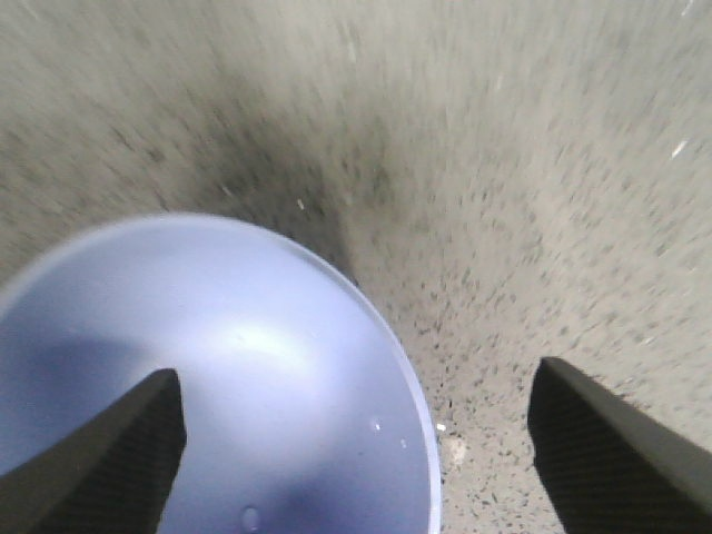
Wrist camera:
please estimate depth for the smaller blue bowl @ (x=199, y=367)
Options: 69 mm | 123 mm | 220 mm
220 mm
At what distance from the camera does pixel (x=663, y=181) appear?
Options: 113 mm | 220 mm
220 mm
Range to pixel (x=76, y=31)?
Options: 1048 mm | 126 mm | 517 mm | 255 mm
255 mm
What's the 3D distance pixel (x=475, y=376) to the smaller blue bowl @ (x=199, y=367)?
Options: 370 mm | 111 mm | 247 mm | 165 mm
111 mm
